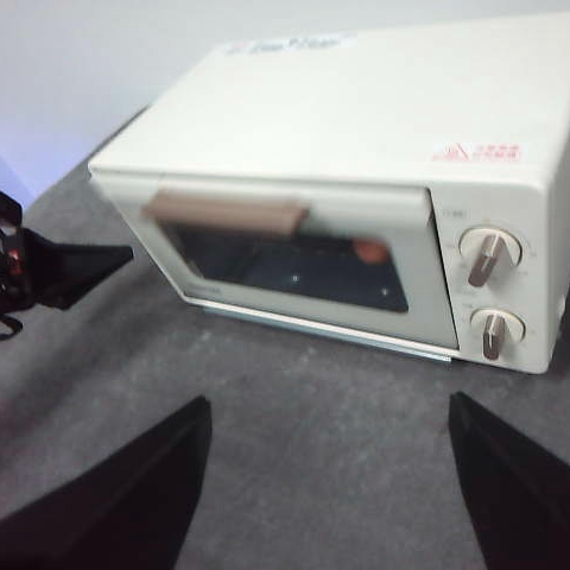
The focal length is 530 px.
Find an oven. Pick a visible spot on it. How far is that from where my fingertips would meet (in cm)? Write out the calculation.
Where the fingertips would meet: at (333, 412), depth ≈ 12.3 cm
Oven: at (356, 179), depth ≈ 32.5 cm
Forward = object depth - fingertip depth = 32.5 - 12.3 = 20.2 cm
Right of the fingertips ≈ 1.6 cm
Down from the fingertips ≈ -9.3 cm
Distance = sqrt(forward^2 + right^2 + down^2) = sqrt(20.2^2 + 1.6^2 + (-9.3)^2) = 22.3 cm
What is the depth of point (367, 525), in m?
0.383
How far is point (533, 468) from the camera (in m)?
0.086
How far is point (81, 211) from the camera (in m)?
0.810
